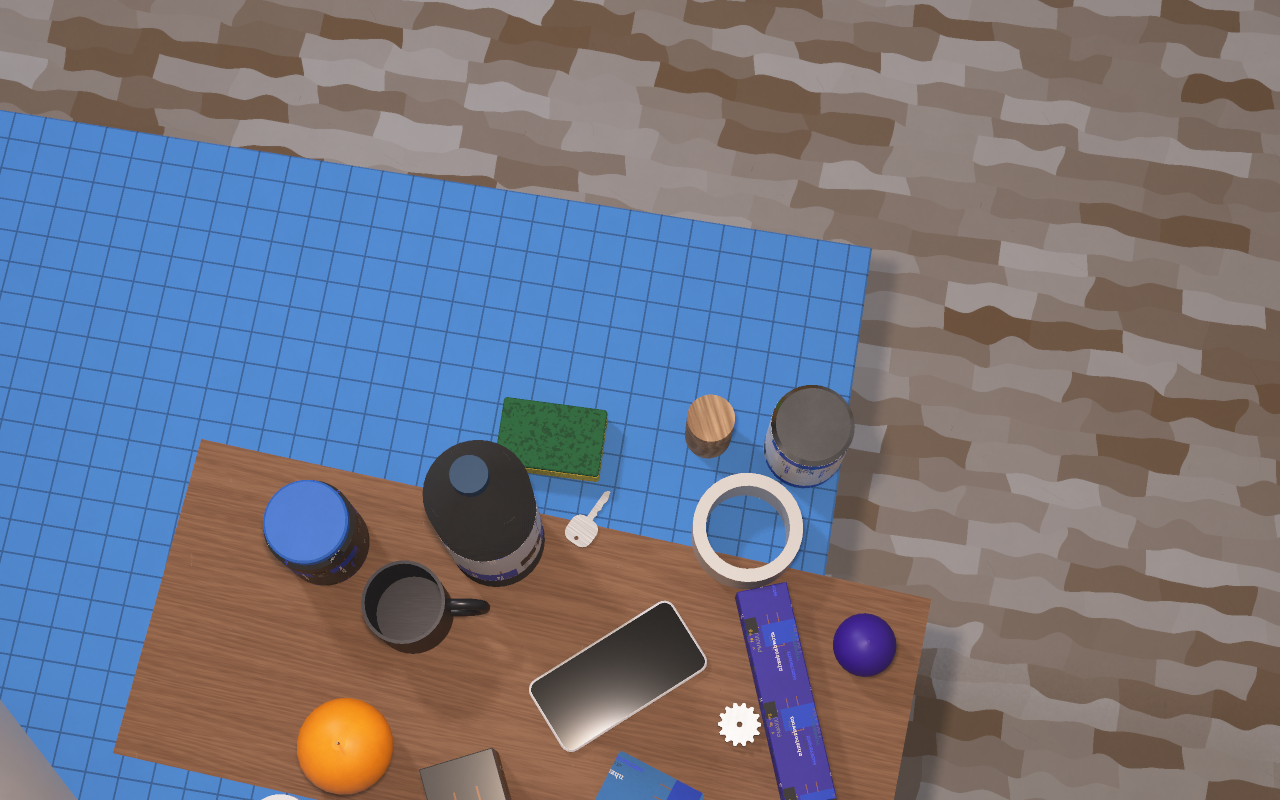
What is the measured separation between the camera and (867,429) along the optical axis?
274.8 cm

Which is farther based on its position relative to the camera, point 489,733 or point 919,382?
point 919,382

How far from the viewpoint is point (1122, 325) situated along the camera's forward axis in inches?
109.63

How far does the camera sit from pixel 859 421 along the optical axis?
2751 mm

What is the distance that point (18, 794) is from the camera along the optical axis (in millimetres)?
1550

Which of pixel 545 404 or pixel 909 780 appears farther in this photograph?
pixel 909 780

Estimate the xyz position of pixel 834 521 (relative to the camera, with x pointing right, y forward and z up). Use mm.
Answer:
(276, 2716, -173)

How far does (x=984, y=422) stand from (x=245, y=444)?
1.29 m

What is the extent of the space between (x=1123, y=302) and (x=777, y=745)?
1.33 meters

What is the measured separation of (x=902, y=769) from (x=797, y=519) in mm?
1017

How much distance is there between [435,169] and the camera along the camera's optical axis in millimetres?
2839

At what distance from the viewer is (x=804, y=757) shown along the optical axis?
5.538 ft

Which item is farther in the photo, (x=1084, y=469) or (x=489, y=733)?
(x=1084, y=469)

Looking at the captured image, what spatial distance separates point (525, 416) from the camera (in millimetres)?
1767

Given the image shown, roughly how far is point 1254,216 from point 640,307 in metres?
1.36

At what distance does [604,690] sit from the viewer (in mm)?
1731

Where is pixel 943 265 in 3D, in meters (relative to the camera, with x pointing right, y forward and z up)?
(0.445, 2.806, 0.197)
